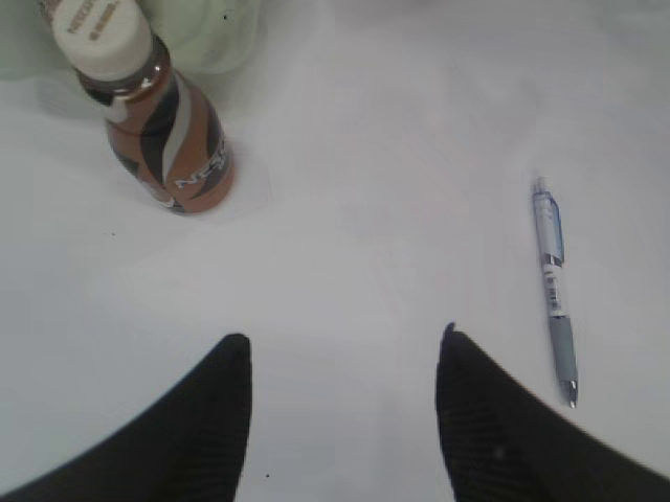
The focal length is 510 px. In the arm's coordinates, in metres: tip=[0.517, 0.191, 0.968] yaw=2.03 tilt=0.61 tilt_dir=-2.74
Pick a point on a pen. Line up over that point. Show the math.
Pen: at (548, 217)
Going straight down, the gripper lands at: (324, 363)
Offset right in the image ~ 0.147 m
Offset up in the image ~ 0.097 m
Image right, in the arm's axes = (cos(yaw), sin(yaw)) = (cos(2.03), sin(2.03)) = (-0.443, 0.896)
Image up, in the arm's axes = (-sin(yaw), cos(yaw)) = (-0.896, -0.443)
Move = offset right * image right + offset up * image up = 0.147 * (-0.443, 0.896) + 0.097 * (-0.896, -0.443) = (-0.152, 0.089) m
New position = tip + move = (0.517, 0.191) + (-0.152, 0.089) = (0.365, 0.280) m
Distance to move = sqrt((-0.152)**2 + 0.089**2) = 0.176 m
Lined up already (within 0.02 m)? 0.176 >= 0.02, so no
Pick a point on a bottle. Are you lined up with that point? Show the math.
Bottle: at (163, 128)
Going straight down, the gripper lands at: (324, 363)
Offset right in the image ~ -0.079 m
Offset up in the image ~ 0.105 m
Image right, in the arm's axes = (cos(yaw), sin(yaw)) = (cos(2.03), sin(2.03)) = (-0.443, 0.896)
Image up, in the arm's axes = (-sin(yaw), cos(yaw)) = (-0.896, -0.443)
Move = offset right * image right + offset up * image up = -0.079 * (-0.443, 0.896) + 0.105 * (-0.896, -0.443) = (-0.059, -0.117) m
New position = tip + move = (0.517, 0.191) + (-0.059, -0.117) = (0.458, 0.074) m
Distance to move = sqrt((-0.059)**2 + (-0.117)**2) = 0.131 m
Lined up (within 0.02 m)? 0.131 >= 0.02, so no
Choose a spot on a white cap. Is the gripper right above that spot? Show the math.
White cap: at (103, 36)
Going straight down, the gripper lands at: (324, 363)
Offset right in the image ~ -0.085 m
Offset up in the image ~ 0.113 m
Image right, in the arm's axes = (cos(yaw), sin(yaw)) = (cos(2.03), sin(2.03)) = (-0.443, 0.896)
Image up, in the arm's axes = (-sin(yaw), cos(yaw)) = (-0.896, -0.443)
Move = offset right * image right + offset up * image up = -0.085 * (-0.443, 0.896) + 0.113 * (-0.896, -0.443) = (-0.064, -0.126) m
New position = tip + move = (0.517, 0.191) + (-0.064, -0.126) = (0.453, 0.065) m
Distance to move = sqrt((-0.064)**2 + (-0.126)**2) = 0.141 m
Lined up (within 0.02 m)? 0.141 >= 0.02, so no
